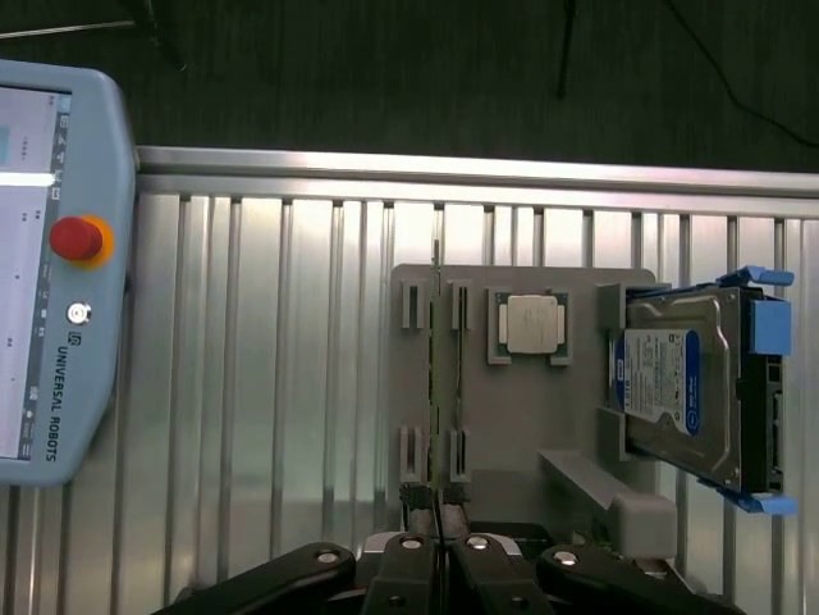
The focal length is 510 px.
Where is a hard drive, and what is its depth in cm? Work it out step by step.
Pixel: (698, 352)
Edge pixels: (694, 474), (704, 287)
Span in the image = √((704 - 694)² + (474 - 287)²) = 187 px
Real span ≈ 10.3 cm
Depth = focal length × real span / span in the image = 510 × 10.3 / 187 = 28.1 cm
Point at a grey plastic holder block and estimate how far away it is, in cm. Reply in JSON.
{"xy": [637, 519], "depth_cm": 25.0}
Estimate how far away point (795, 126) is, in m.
1.322
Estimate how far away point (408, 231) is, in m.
0.397
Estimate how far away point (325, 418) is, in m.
0.390
